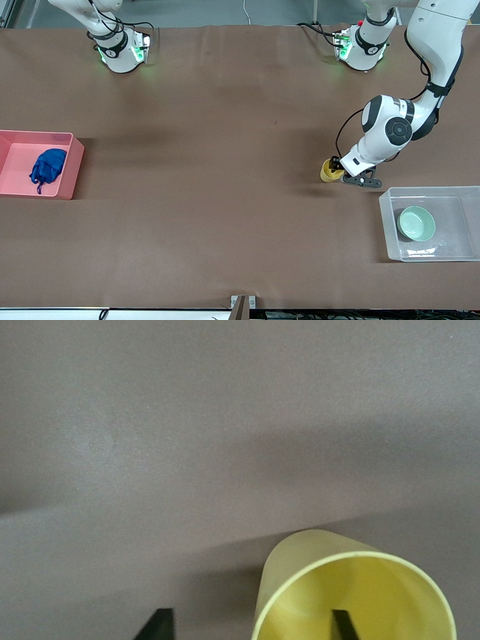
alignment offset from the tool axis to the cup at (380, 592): 6.5 cm right, 1.5 cm up
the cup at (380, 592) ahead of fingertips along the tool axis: 1.8 cm
